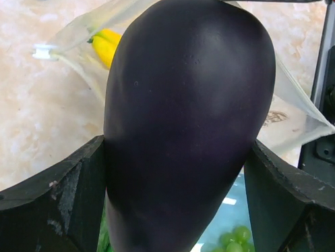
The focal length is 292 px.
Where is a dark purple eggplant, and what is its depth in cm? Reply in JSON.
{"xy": [188, 128], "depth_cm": 10.9}
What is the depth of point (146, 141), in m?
0.11
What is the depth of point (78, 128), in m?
0.38
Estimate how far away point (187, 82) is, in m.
0.10
